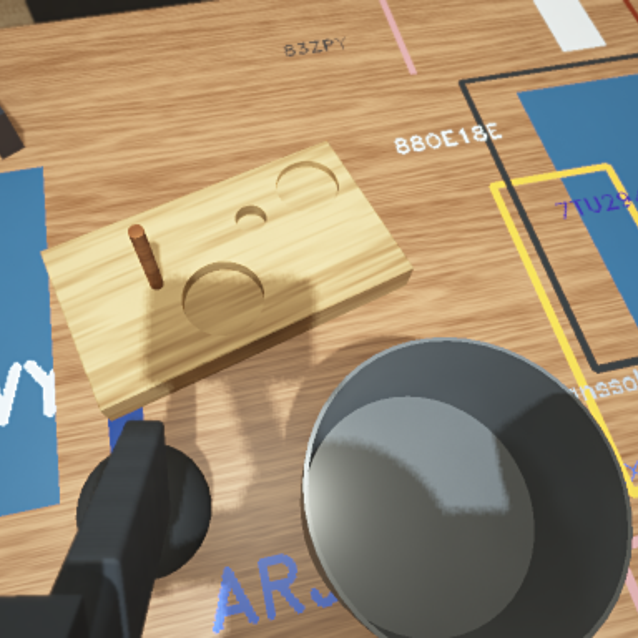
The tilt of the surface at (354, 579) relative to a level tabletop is 0 degrees.
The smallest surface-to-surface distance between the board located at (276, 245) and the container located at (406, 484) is 1.5in.
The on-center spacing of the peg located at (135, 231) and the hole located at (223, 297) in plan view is 1.1in.
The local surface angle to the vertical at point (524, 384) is 1 degree.
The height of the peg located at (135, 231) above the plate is 1.5in.
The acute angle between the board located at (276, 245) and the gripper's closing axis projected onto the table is 26 degrees.
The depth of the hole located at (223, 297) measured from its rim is 0.3in.
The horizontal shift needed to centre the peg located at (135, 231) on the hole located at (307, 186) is 3.1in.
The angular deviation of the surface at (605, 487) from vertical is 1 degree.
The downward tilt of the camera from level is 65 degrees.
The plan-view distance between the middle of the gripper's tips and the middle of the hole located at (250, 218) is 4.8in.
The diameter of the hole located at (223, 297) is 1.3in.
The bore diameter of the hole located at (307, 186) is 1.1in.
